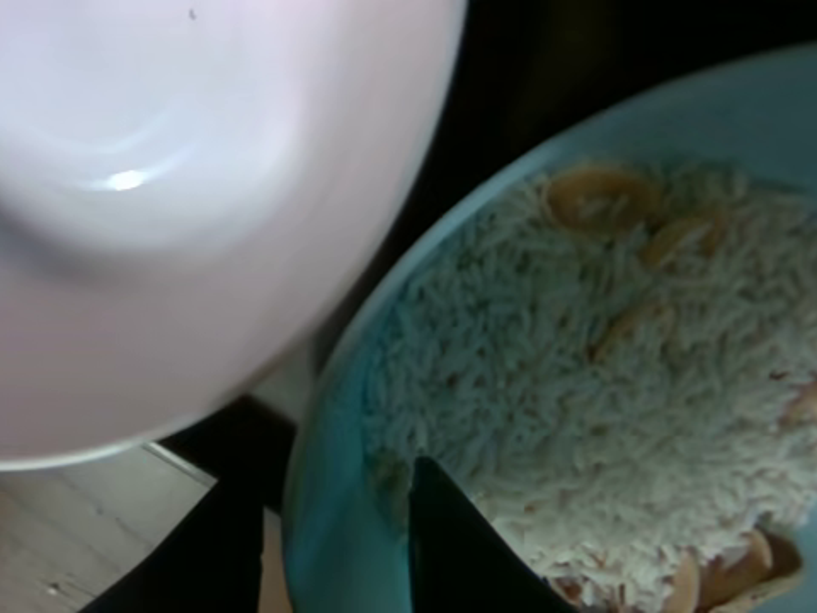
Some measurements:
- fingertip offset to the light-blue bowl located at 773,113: 67 mm right, 63 mm up and 16 mm forward
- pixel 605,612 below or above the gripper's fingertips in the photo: below
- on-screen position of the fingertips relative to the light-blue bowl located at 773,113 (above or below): below
